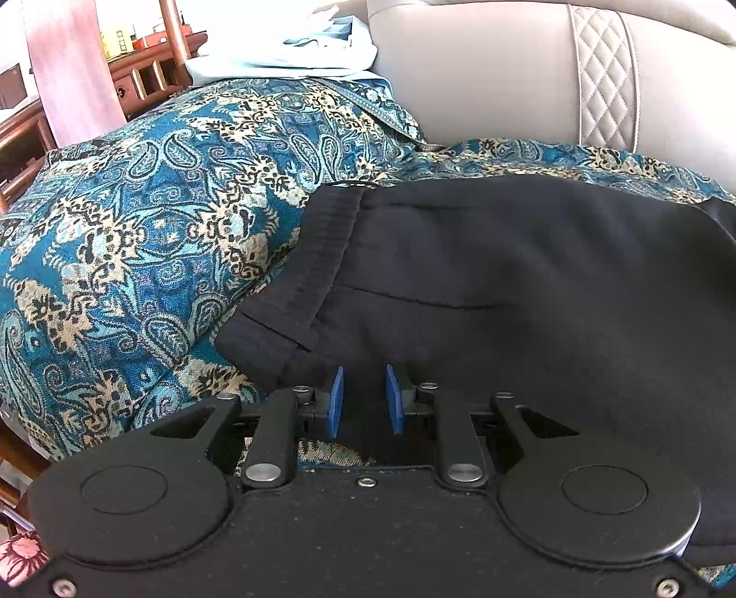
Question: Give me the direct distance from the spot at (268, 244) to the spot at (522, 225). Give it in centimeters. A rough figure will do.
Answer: around 21 cm

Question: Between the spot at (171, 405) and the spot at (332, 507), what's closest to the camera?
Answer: the spot at (332, 507)

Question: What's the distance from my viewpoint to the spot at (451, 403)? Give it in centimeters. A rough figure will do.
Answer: around 9 cm

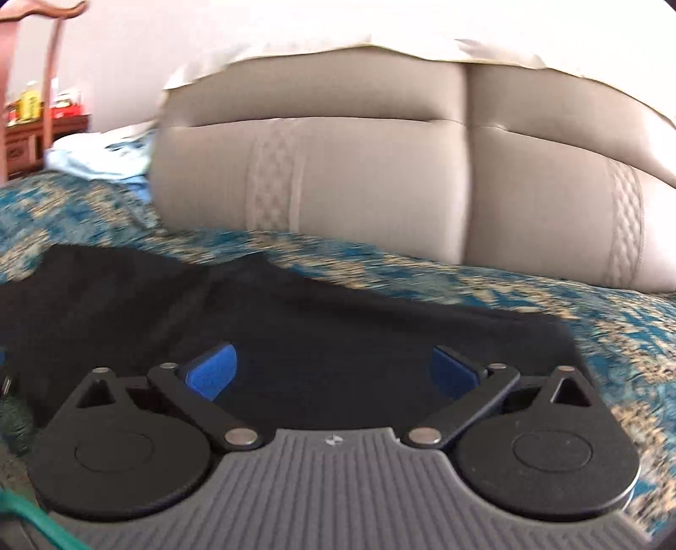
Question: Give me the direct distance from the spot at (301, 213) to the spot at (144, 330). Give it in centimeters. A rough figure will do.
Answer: around 34 cm

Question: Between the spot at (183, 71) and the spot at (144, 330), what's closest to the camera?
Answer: the spot at (144, 330)

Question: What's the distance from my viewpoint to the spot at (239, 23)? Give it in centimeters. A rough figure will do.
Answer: around 66 cm

